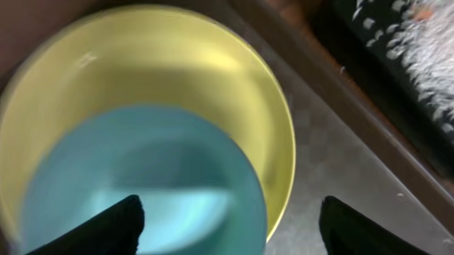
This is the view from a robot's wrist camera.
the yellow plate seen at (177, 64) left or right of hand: left
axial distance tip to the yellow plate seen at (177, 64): 9.6 cm
